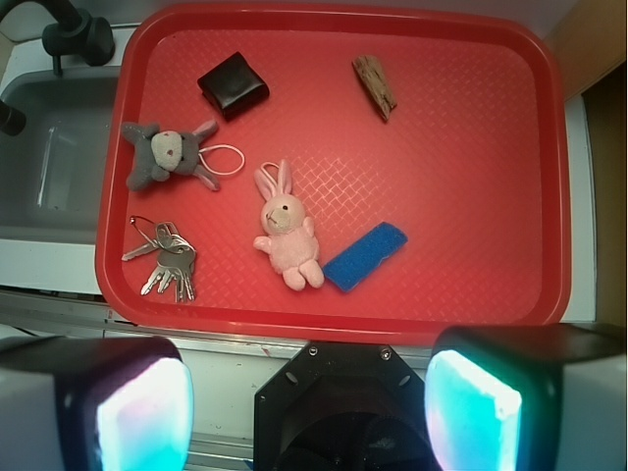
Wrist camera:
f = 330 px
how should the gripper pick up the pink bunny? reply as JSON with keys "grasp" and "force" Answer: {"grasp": "close the fingers around the middle of the body, not the ears or the loop", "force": "gentle, it's a soft toy"}
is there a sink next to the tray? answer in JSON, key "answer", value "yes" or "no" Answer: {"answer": "yes"}
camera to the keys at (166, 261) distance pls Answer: From where the picture was taken, the keys at (166, 261) is about 27.6 cm away.
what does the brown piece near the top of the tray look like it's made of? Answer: wood, maybe bark or driftwood
